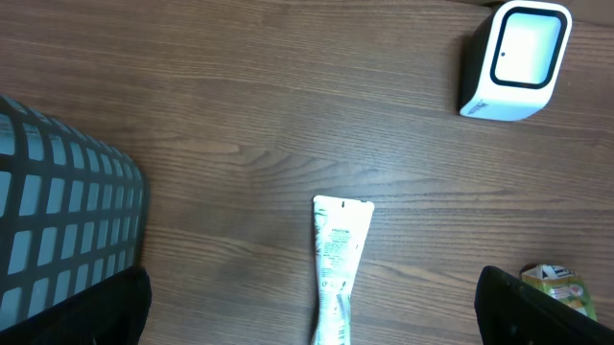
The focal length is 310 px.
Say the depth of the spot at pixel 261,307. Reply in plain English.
The spot at pixel 261,307 has a depth from the camera of 400 mm.
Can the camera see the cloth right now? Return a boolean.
false
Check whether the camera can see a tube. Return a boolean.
true
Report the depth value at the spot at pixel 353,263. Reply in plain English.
In camera coordinates, the spot at pixel 353,263 has a depth of 380 mm.
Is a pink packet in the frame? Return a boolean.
false
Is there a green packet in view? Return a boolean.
true
